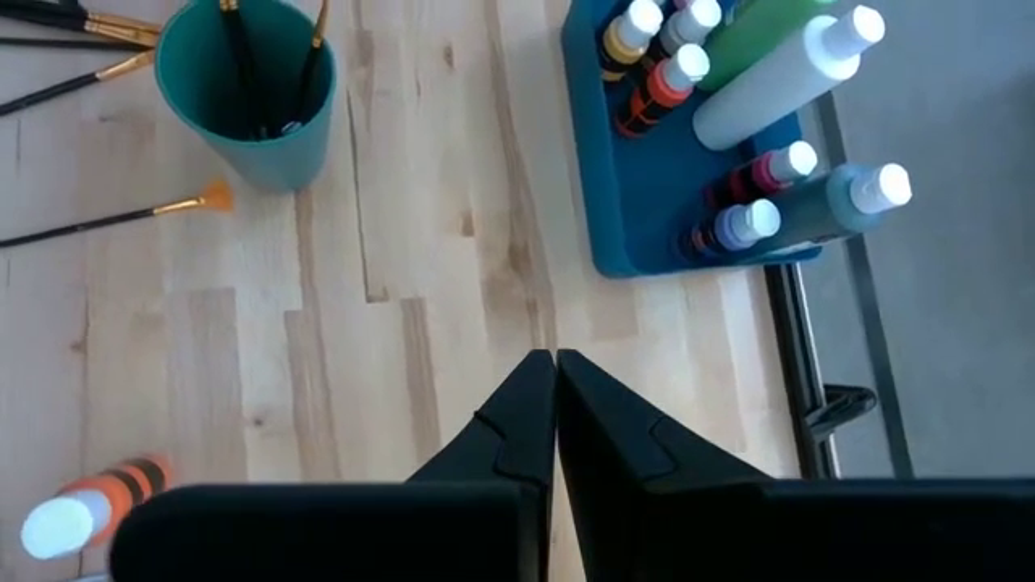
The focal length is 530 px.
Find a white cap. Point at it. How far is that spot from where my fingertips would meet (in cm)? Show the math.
Where the fingertips would meet: pixel (566, 377), depth ≈ 10.9 cm
White cap: pixel (882, 191), depth ≈ 32.8 cm
Ahead = object depth − fingertip depth = 32.8 − 10.9 = 21.9 cm
Right of the fingertips ≈ 22.0 cm
Down from the fingertips ≈ -7.9 cm
Straight-line distance = √(ahead² + right² + down²) = √(21.9² + 22.0² + (-7.9)²) = 32.0 cm
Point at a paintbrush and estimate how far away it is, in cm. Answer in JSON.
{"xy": [217, 194], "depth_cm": 36.9}
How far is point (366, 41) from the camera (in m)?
0.42
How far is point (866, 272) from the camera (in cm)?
164.5
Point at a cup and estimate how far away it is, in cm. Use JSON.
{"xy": [278, 162], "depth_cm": 30.7}
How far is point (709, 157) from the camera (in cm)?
49.1
